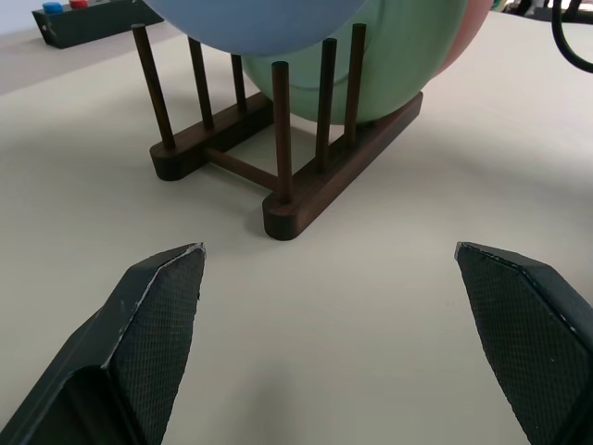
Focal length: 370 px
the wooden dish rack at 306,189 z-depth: 230mm
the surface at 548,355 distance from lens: 65mm
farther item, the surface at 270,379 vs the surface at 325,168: the surface at 325,168
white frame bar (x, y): not in frame
